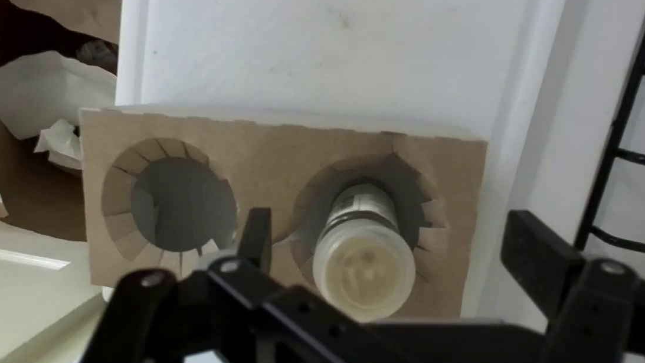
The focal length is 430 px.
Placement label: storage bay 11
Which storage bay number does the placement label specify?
The placement label specifies storage bay 11.

The tan box near (262, 172) and the surface at (352, 352): which of them is farther from the lens? Return JSON.
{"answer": "tan box near (262, 172)"}

The pale bottle near (363, 254) — depth in centimeters? Return JSON.
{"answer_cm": 19.3}

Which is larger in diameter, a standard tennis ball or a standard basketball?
A standard basketball.

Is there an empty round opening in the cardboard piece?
Yes, there is.

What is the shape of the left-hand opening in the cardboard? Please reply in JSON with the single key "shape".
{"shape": "round"}

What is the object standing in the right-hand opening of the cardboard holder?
It is a bottle with a pale, translucent cap.

